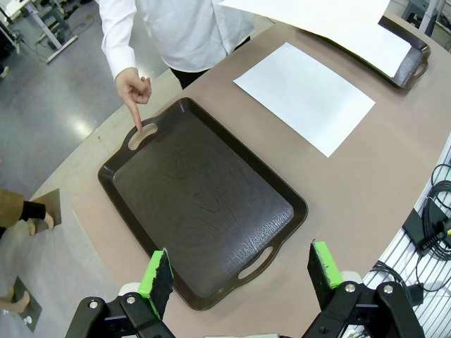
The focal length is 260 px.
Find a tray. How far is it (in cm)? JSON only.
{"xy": [193, 193], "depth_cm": 52.0}
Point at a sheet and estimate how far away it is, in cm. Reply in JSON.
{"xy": [311, 98], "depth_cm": 56.7}
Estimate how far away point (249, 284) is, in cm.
44.5
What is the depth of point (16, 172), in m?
1.759
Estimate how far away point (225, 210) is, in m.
0.499
